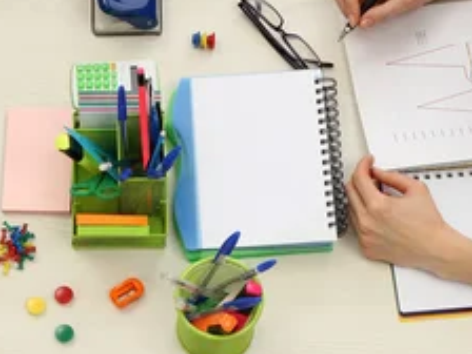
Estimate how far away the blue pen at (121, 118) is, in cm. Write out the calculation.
Edge pixels: (122, 84), (121, 161)
Real span across the line of sight ≈ 6.9 cm
Span in the image = √((122 − 121)² + (161 − 84)²) = 77 px
Focal length ≈ 1040 px
Depth = focal length × real span / span in the image = 1040 × 6.9 / 77 = 93.2 cm
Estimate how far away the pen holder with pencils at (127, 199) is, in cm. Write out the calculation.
Edge pixels: (113, 127), (113, 247)
Real span across the line of sight ≈ 11.9 cm
Span in the image = 247 − 127 = 120 px
Depth = focal length × real span / span in the image = 1040 × 11.9 / 120 = 103.1 cm
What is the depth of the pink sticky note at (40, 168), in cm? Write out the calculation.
Edge pixels: (40, 108), (35, 214)
Real span across the line of sight ≈ 11.1 cm
Span in the image = √((40 − 35)² + (214 − 108)²) = 106 px
Depth = focal length × real span / span in the image = 1040 × 11.1 / 106 = 108.9 cm
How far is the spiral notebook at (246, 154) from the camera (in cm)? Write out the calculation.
Edge pixels: (263, 72), (263, 256)
Real span across the line of sight ≈ 19.0 cm
Span in the image = 256 − 72 = 184 px
Depth = focal length × real span / span in the image = 1040 × 19.0 / 184 = 107.4 cm
